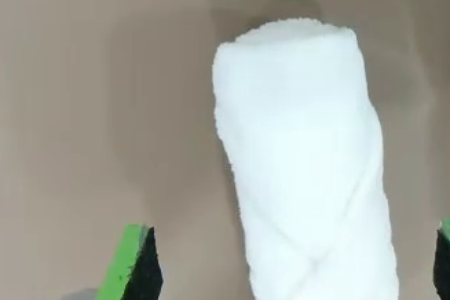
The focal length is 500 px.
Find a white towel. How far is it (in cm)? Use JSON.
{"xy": [304, 237], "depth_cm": 23.0}
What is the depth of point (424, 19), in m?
0.33
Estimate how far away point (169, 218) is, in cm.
28.5
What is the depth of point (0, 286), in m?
0.26
